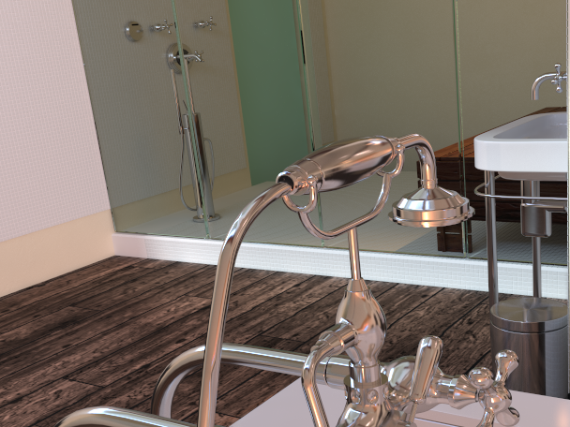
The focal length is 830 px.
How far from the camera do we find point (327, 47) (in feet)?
11.6

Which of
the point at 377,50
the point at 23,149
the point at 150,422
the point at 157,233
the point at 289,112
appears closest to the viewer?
the point at 150,422

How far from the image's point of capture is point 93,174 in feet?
14.5

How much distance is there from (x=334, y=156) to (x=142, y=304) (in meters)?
3.20

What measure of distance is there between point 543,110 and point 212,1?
157cm

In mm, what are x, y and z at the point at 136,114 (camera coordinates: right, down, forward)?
(-753, -499, 4245)

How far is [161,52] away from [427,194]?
3517 mm

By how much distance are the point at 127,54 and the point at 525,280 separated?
222cm

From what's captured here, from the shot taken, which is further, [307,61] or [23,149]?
[23,149]

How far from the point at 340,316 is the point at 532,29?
2693mm

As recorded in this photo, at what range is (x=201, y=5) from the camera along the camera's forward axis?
385 cm

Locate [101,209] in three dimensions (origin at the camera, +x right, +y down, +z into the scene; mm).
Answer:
(-990, -22, 4490)

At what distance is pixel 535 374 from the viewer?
228 centimetres

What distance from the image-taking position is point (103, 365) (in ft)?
9.76

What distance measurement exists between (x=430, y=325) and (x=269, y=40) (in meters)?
1.46

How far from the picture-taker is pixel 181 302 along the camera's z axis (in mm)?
3621

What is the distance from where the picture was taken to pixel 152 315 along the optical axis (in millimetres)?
3491

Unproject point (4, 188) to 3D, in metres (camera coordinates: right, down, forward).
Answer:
(-1.34, -0.12, 3.97)

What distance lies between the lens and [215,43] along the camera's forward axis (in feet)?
12.7

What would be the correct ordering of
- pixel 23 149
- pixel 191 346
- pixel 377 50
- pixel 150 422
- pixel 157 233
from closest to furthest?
pixel 150 422, pixel 191 346, pixel 377 50, pixel 23 149, pixel 157 233

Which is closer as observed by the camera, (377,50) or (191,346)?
(191,346)

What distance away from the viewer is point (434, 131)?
132 inches

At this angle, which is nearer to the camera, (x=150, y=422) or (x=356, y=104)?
(x=150, y=422)
